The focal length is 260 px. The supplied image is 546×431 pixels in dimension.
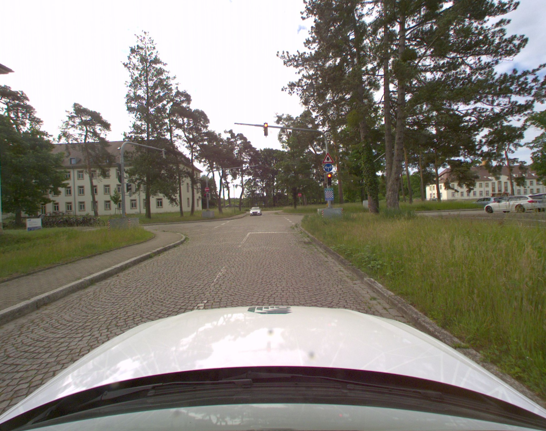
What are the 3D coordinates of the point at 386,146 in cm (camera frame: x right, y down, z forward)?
(799, -482, 1857)

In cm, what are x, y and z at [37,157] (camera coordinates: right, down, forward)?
(-2629, -646, 2851)

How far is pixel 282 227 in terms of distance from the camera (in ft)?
59.4

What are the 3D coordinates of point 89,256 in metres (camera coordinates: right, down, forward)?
(-5.88, 1.30, 8.31)

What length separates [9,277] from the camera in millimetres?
5793

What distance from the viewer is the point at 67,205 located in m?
57.9

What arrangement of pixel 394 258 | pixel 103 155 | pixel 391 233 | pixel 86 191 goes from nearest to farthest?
pixel 394 258
pixel 391 233
pixel 103 155
pixel 86 191

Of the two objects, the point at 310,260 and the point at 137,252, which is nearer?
the point at 310,260

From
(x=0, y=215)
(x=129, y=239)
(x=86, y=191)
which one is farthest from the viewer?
(x=86, y=191)

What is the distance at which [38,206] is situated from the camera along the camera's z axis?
100 feet

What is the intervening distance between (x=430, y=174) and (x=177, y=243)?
82517 mm

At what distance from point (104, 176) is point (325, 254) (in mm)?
54129

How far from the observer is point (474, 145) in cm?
1712

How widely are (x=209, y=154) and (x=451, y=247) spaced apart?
3410 centimetres

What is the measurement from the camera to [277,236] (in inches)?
507

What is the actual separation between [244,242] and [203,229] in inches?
364

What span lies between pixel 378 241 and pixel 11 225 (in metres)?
40.1

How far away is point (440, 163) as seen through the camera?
39179 millimetres

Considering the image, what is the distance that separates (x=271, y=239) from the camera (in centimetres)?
1189

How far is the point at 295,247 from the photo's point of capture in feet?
31.0

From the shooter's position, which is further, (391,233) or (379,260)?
(391,233)

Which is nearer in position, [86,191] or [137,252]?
[137,252]

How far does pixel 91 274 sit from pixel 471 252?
7773 mm
